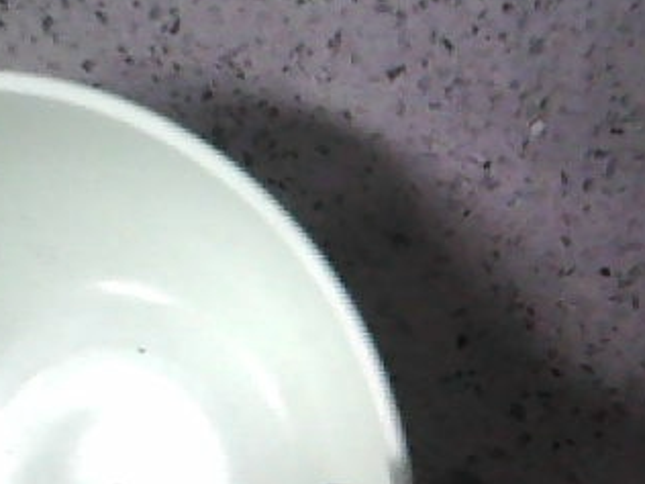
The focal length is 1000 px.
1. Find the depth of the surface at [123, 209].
173mm
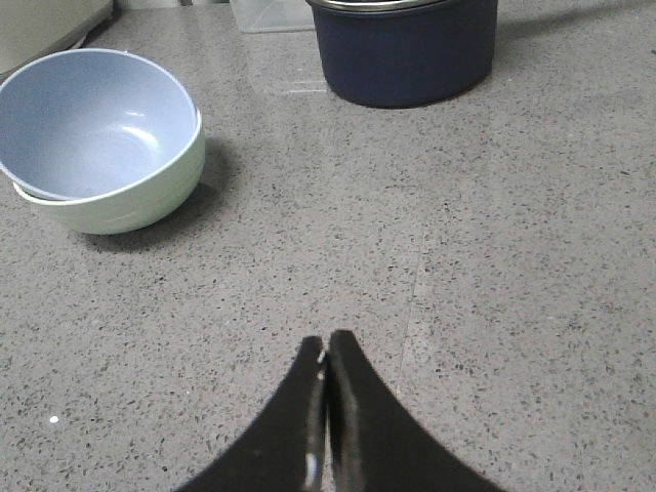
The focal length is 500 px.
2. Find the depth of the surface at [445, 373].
254mm
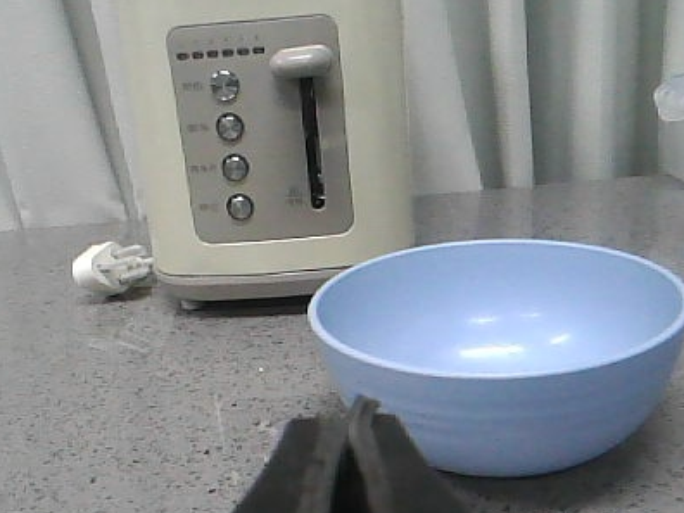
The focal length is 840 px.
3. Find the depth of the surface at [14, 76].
669mm
